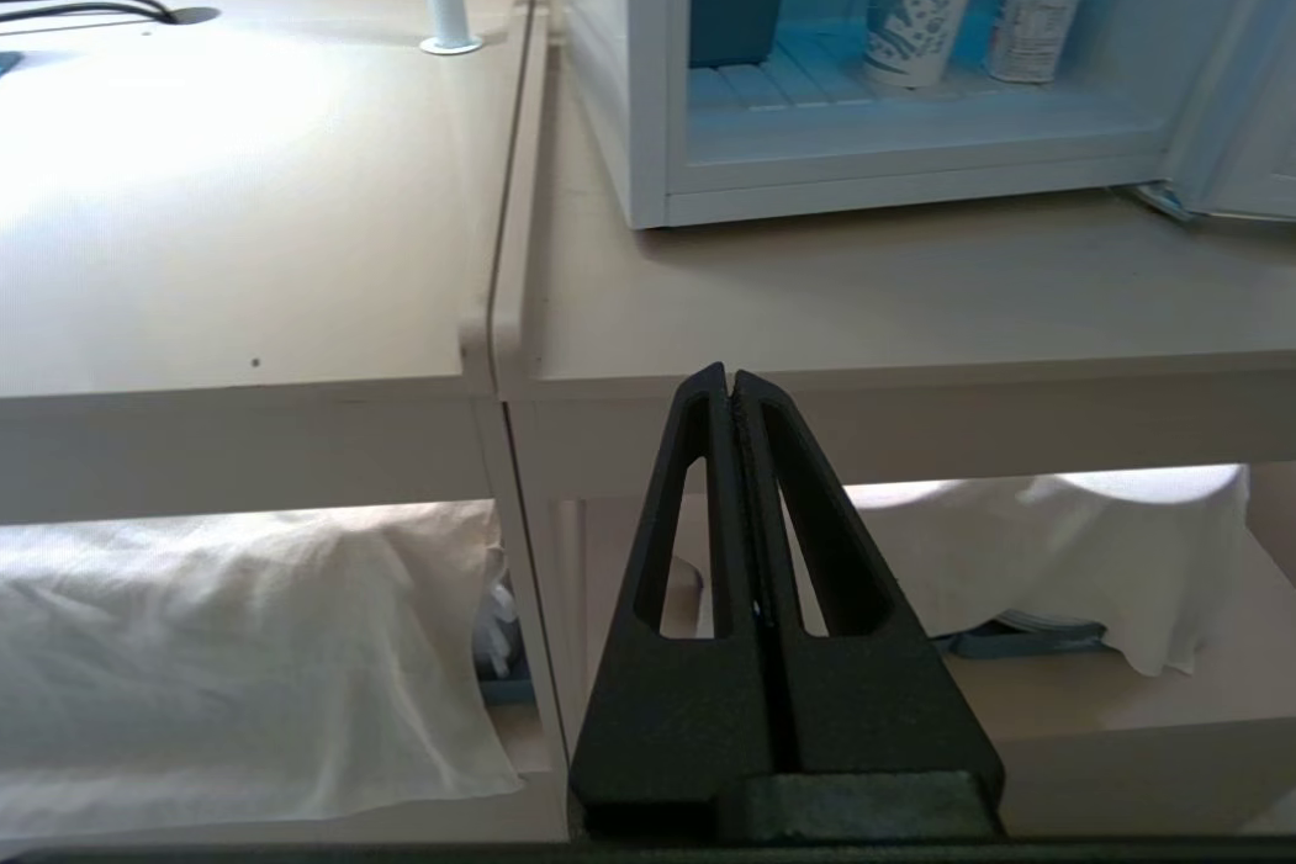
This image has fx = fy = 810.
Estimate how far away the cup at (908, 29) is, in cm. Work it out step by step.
True size ≈ 5.5 cm
Endpoints: (869, 27), (957, 33)
Apparent size = sqrt((957 - 869)^2 + (33 - 27)^2) = 88 px
Depth = focal length * true size / apparent size = 810 * 5.5 / 88 = 50.6 cm
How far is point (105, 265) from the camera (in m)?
0.469
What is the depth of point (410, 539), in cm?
67.9
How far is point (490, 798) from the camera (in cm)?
76.6
